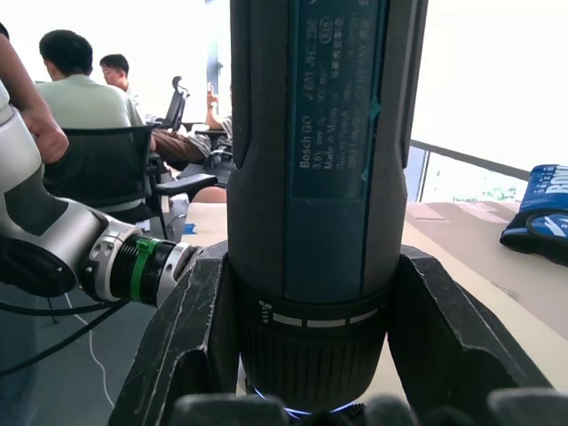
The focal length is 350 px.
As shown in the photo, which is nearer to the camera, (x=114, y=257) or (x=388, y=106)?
(x=388, y=106)

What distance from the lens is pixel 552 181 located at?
2.016 feet

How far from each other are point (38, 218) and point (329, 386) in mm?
271

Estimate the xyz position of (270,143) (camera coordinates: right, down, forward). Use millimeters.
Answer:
(-3, -12, 62)

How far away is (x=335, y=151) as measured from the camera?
0.200ft

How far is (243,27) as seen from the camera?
0.199 feet

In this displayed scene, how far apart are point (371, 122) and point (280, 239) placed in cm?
2.7

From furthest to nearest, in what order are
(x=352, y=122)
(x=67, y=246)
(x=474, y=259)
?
(x=474, y=259) > (x=67, y=246) > (x=352, y=122)

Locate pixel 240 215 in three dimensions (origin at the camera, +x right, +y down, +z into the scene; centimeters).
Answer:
(-0.9, 0.1, 7.0)

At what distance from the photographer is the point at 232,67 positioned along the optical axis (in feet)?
0.21

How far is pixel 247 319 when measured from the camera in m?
0.08

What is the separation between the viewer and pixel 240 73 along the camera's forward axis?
6.3 centimetres

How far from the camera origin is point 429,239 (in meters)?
0.56

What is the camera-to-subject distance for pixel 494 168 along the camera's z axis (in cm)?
105.0

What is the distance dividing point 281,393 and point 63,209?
0.27 metres

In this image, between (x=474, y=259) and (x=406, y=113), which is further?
(x=474, y=259)

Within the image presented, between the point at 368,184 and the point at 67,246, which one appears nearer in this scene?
the point at 368,184

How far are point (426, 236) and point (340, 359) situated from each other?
1.789 ft

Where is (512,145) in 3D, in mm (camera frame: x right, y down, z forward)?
(668, -189, 1022)

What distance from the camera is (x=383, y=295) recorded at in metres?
0.07

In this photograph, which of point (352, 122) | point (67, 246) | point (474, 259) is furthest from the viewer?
point (474, 259)

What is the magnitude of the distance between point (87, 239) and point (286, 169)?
277mm

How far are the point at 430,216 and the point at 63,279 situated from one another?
1.968 feet
